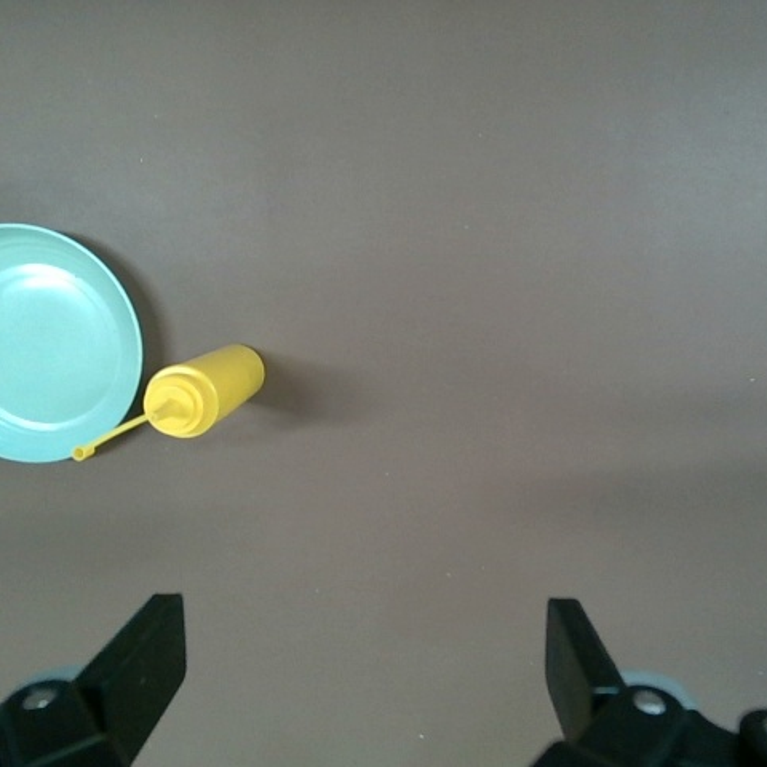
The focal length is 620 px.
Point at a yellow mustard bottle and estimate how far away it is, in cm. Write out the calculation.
Pixel: (203, 392)
Endpoints: (152, 378), (181, 436)
Apparent size = √((181 - 152)² + (436 - 378)²) = 65 px
Real size ≈ 4.1 cm
Distance from the camera = focal length · real size / apparent size = 620 · 4.1 / 65 = 39.1 cm
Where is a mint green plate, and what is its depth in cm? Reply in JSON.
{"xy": [21, 342], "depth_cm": 52.7}
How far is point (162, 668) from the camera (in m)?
0.137
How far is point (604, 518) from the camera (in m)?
0.551
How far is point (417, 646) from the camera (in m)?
0.576
